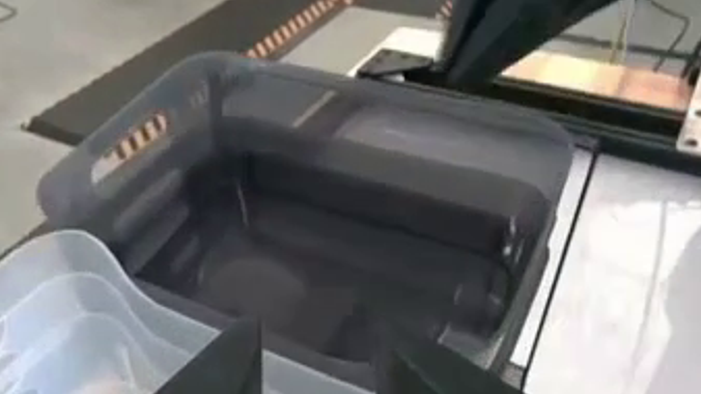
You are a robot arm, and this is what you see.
Can you estimate how far pixel (359, 34) is from pixel (92, 297)?
(1) 2636 mm
(2) 1758 mm
Answer: 1
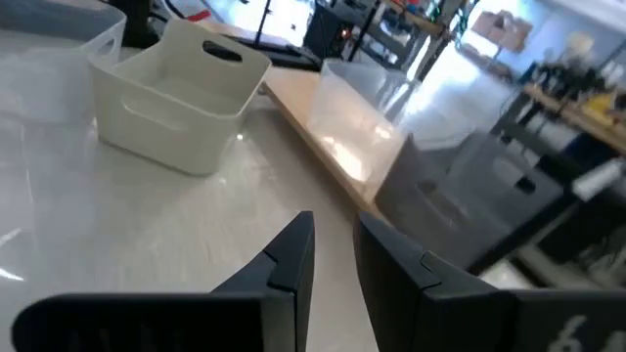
Can you estimate how far pixel (470, 250) is from pixel (132, 157)?
(1) 211 mm
(2) 319 mm
Answer: 2
